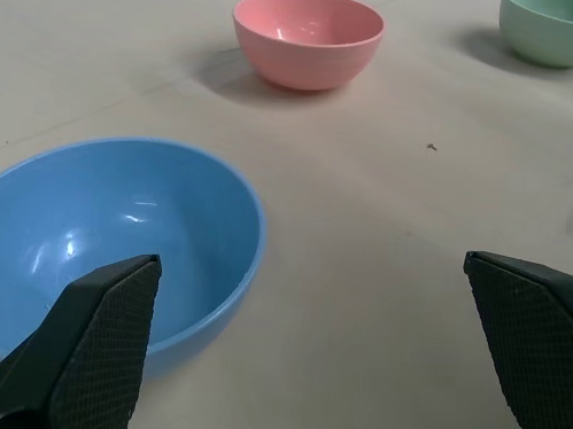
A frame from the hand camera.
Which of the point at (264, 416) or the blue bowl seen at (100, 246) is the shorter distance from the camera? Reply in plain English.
In the depth comparison of the point at (264, 416) and the blue bowl seen at (100, 246), the closer one is the point at (264, 416).
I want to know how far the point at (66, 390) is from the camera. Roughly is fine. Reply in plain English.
Looking through the camera, the point at (66, 390) is about 6cm away.
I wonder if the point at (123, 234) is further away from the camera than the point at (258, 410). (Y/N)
Y.
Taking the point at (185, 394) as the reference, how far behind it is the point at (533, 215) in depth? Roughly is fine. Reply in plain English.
With the point at (185, 394) set to zero depth, the point at (533, 215) sits at 11cm.
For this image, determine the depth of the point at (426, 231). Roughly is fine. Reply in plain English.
Measured from the camera, the point at (426, 231) is 28cm away.
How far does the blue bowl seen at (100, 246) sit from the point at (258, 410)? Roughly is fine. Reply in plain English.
The straight-line distance between the point at (258, 410) and the blue bowl seen at (100, 246) is 12cm.
